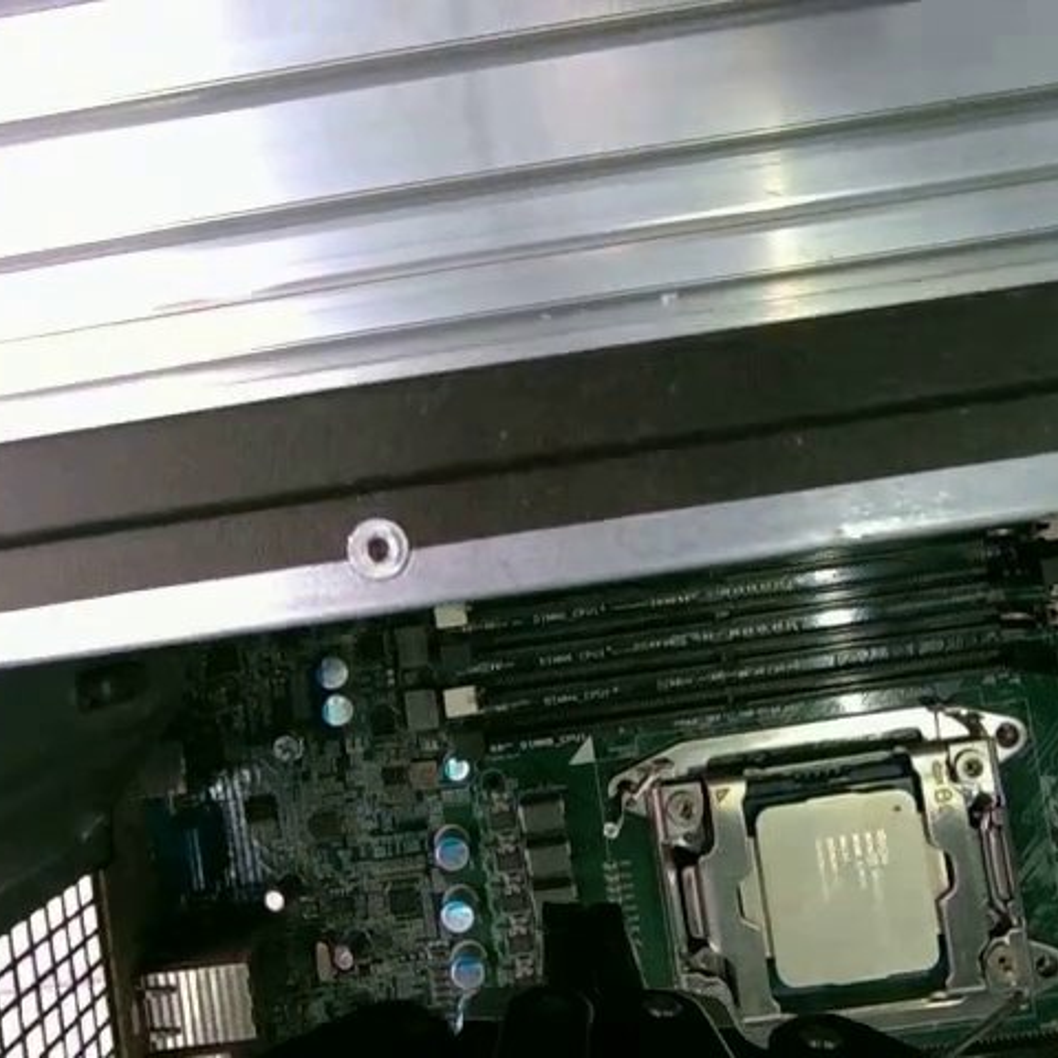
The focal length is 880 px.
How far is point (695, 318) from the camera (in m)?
0.256
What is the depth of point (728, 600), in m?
0.215
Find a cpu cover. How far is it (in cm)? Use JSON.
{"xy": [710, 862], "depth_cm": 20.7}
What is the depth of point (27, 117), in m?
0.252
